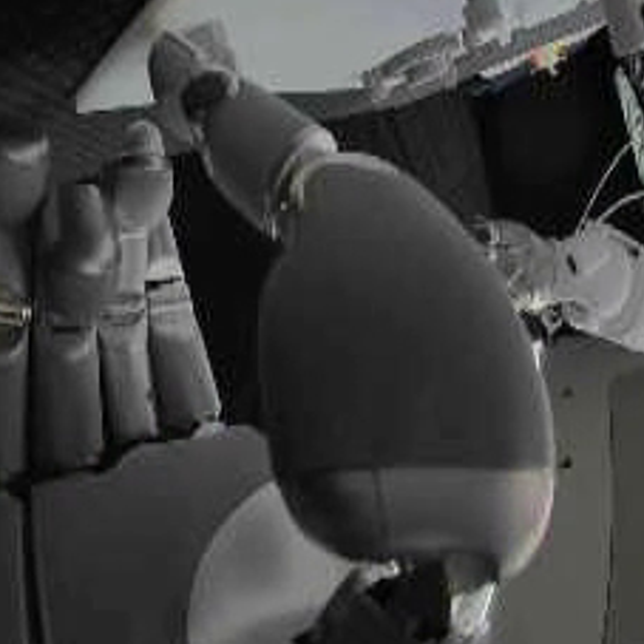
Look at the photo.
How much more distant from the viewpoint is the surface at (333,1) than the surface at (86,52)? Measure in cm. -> About 3.0 centimeters.
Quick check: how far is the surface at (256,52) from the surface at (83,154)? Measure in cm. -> About 12.0 centimeters.
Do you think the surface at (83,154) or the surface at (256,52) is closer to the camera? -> The surface at (256,52).
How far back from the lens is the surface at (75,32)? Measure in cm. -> About 7.7 centimeters.
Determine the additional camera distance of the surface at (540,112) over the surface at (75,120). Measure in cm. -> About 251.6 centimeters.
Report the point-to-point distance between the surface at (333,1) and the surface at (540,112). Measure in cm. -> About 328.3 centimeters.
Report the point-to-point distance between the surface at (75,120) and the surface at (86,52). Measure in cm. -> About 5.6 centimeters.
